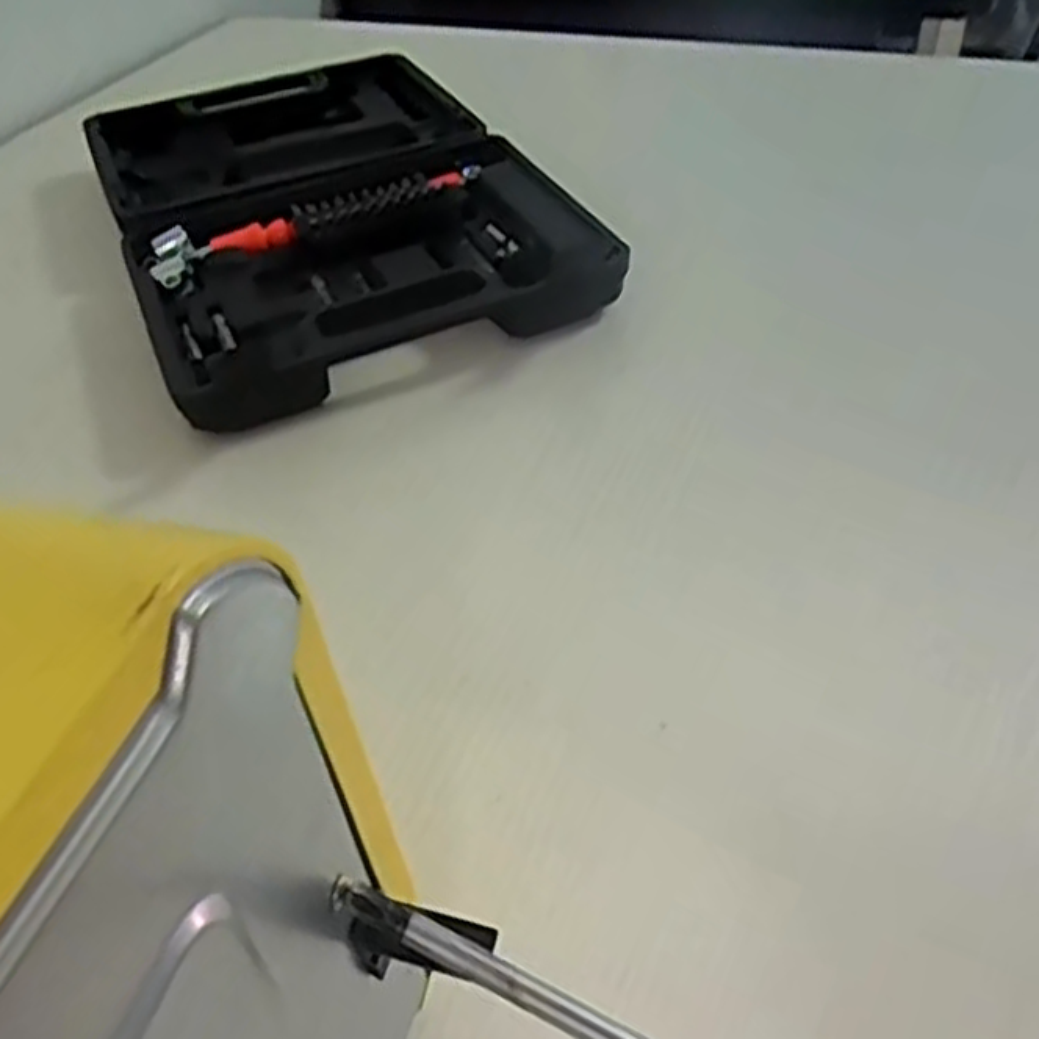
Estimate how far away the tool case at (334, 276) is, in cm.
55.3
